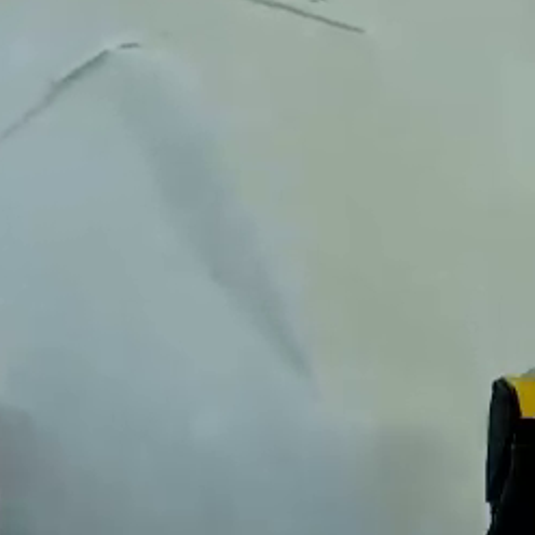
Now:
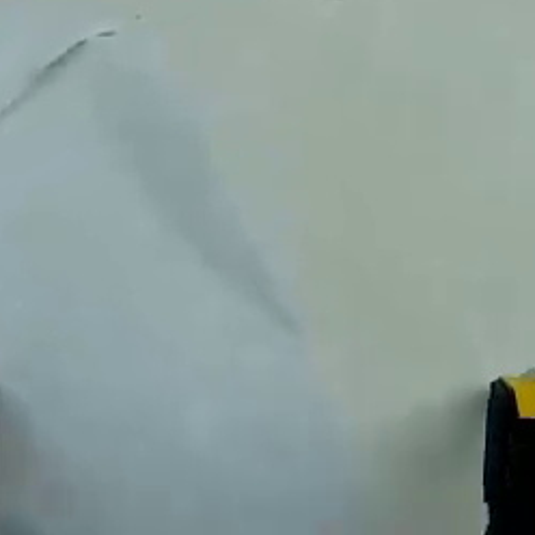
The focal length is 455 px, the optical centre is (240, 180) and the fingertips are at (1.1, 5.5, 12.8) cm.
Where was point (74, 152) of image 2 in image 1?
[96, 168]
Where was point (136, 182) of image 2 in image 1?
[157, 204]
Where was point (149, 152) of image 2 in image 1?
[170, 175]
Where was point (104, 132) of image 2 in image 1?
[122, 145]
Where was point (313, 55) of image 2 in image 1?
[332, 89]
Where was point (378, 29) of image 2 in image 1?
[394, 67]
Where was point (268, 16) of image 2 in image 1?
[287, 41]
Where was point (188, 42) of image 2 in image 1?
[211, 63]
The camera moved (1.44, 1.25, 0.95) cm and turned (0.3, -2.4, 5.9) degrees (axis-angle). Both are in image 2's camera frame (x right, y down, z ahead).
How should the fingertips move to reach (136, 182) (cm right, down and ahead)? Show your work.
Same point in image 1: (157, 204)
Lens distortion: small
Corrected for the turn = (157, 204) rotated by (-0.3, 2.4, -5.9) degrees = (179, 214)
Shift in x = 179 − 136 = 43 px
Pixels from centre = 179 − 240 = -61 px
Depth = (focal length × move right − pixels from centre × move ahead) ÷ shift = (455 × 1.44 − (-61) × 0.95) ÷ 43 = (655.2 − (-57.95)) ÷ 43 = 713.15 ÷ 43 = 16.6 cm
Right of the camera = (x − centre x) × depth ÷ focal length = (136 − 240) × 16.6 ÷ 455 = -3.8 cm
Down from the camera = (y − centre y) × depth ÷ focal length = (182 − 180) × 16.6 ÷ 455 = 0.1 cm
Offset = (right, down, depth) − fingertips = (-3.8, 0.1, 16.6) − (1.1, 5.5, 12.8) = (-4.9, -5.4, 3.8) cm
Between the fingers? no
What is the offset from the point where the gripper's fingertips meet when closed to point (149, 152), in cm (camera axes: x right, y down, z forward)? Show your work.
Same point in image 1: (170, 175)
Lens distortion: small
Corrected for the turn = (170, 175) rotated by (-0.3, 2.4, -5.9) degrees = (189, 184)
Shift in x = 189 − 149 = 40 px
Pixels from centre = 189 − 240 = -51 px
Depth = (focal length × move right − pixels from centre × move ahead) ÷ shift = (455 × 1.44 − (-51) × 0.95) ÷ 40 = (655.2 − (-48.45)) ÷ 40 = 703.65 ÷ 40 = 17.6 cm
Right of the camera = (x − centre x) × depth ÷ focal length = (149 − 240) × 17.6 ÷ 455 = -3.5 cm
Down from the camera = (y − centre y) × depth ÷ focal length = (152 − 180) × 17.6 ÷ 455 = -1.1 cm
Offset = (right, down, depth) − fingertips = (-3.5, -1.1, 17.6) − (1.1, 5.5, 12.8) = (-4.6, -6.6, 4.8) cm
Between the fingers? no
